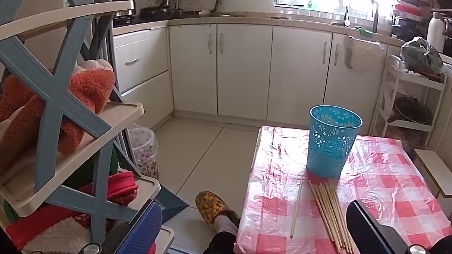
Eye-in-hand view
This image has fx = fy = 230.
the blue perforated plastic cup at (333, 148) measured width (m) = 0.113
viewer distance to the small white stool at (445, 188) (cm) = 75.6
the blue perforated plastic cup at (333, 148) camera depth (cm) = 53.0
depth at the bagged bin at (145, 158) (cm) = 101.8
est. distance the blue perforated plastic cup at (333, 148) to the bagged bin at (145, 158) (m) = 0.864
